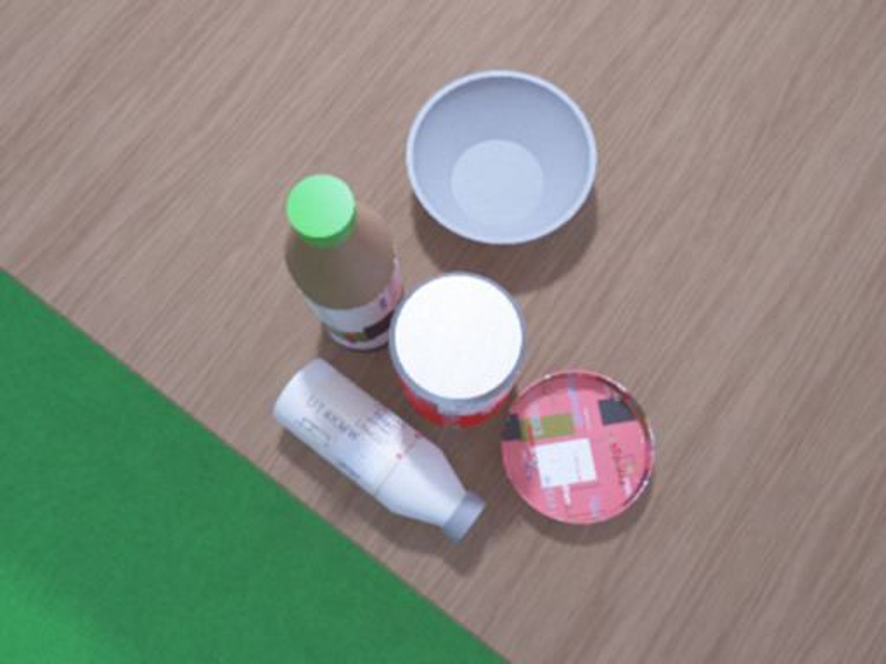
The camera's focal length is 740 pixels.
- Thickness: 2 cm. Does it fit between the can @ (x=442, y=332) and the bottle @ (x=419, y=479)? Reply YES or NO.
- NO
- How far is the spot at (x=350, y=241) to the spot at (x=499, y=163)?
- 21 cm
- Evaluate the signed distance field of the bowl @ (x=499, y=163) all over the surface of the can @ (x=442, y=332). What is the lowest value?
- 4 cm
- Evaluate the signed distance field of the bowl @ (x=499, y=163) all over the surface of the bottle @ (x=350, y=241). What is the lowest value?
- 4 cm
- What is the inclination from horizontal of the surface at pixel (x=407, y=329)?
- 1°
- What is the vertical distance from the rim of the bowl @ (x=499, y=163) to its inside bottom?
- 4 cm
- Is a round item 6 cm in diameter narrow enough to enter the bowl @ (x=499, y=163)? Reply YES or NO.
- YES
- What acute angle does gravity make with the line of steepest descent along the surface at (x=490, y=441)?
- 90°
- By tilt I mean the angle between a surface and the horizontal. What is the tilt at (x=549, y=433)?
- 0°
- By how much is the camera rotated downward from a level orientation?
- 76°
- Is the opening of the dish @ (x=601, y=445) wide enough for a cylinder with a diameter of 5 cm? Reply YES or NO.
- YES
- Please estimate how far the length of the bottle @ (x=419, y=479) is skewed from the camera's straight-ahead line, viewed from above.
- 50°
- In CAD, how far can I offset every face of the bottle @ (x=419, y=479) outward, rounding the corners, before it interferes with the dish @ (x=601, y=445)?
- 2 cm
